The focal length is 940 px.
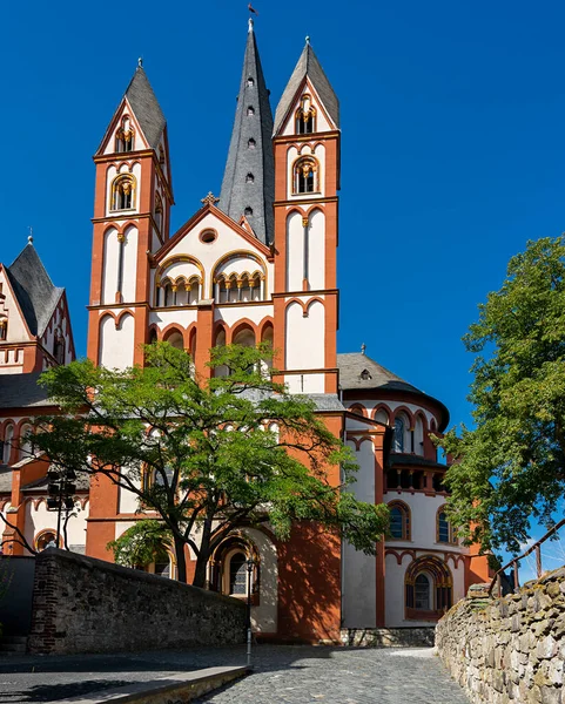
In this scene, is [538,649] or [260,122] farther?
[260,122]

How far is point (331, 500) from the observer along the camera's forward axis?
33250 millimetres

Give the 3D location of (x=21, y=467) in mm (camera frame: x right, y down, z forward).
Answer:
(-12056, 5349, 43500)

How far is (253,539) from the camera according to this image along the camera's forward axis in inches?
1468

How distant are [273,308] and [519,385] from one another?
52.4 ft

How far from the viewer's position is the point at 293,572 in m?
36.5

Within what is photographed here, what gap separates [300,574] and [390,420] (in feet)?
49.7

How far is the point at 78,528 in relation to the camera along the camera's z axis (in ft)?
140

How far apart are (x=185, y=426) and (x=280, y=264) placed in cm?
1143

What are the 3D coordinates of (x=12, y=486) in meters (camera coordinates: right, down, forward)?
(-12.69, 6.32, 44.19)

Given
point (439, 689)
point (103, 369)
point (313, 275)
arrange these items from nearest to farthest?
point (439, 689) → point (103, 369) → point (313, 275)

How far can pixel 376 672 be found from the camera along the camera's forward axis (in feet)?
64.6

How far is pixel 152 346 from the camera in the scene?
3397 centimetres

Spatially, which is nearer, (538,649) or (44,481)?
(538,649)

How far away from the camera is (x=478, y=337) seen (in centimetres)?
3033

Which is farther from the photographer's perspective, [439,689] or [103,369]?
[103,369]

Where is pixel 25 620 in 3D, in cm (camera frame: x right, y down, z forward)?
(-541, 564, 1978)

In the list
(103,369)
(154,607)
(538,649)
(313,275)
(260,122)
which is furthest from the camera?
(260,122)

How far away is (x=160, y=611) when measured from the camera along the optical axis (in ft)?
76.5

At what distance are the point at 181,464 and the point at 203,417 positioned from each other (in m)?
1.90

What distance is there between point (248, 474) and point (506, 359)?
9.22m

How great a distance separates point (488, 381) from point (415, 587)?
19729mm

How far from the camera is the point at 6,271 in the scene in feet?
200
